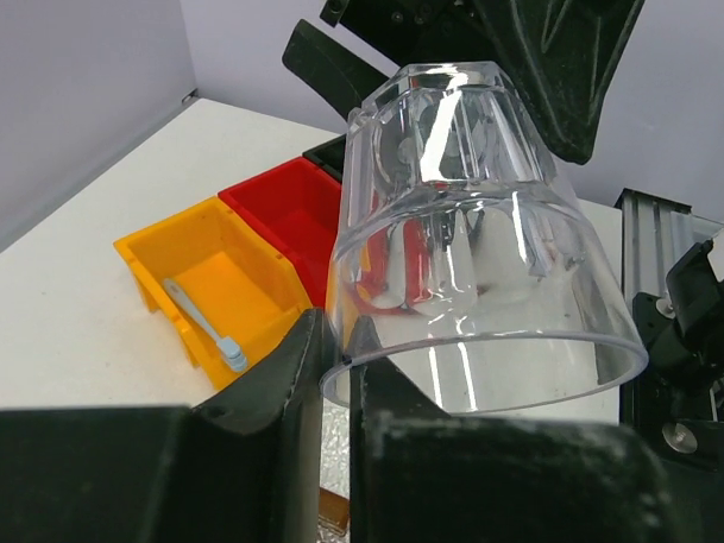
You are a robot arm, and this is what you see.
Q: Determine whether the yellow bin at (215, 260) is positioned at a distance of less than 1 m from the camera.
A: yes
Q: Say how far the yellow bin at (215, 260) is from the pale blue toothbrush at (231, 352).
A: 188 mm
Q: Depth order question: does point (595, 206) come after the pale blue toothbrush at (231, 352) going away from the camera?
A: yes
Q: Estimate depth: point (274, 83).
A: 774 mm
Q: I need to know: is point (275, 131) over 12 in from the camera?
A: yes
